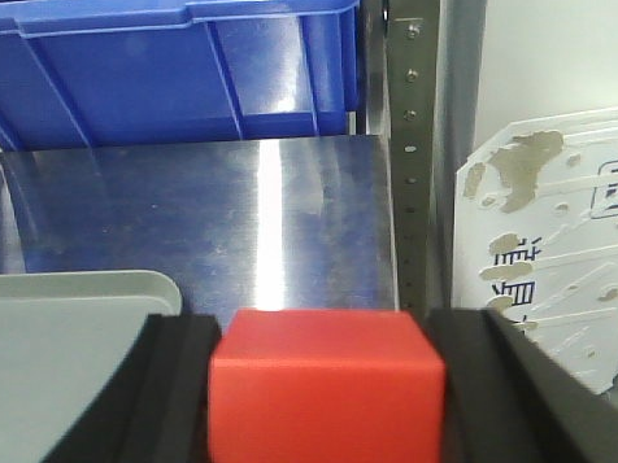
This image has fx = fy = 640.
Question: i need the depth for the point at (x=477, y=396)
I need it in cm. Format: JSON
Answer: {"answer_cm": 9.5}

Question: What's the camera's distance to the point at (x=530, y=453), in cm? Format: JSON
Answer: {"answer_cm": 8.6}

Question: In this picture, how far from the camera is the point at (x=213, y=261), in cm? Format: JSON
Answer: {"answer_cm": 46.0}

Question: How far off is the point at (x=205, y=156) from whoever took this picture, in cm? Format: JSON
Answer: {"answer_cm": 53.9}

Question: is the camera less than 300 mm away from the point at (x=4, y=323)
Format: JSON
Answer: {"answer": false}

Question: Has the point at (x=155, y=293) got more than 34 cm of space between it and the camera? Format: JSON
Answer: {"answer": true}

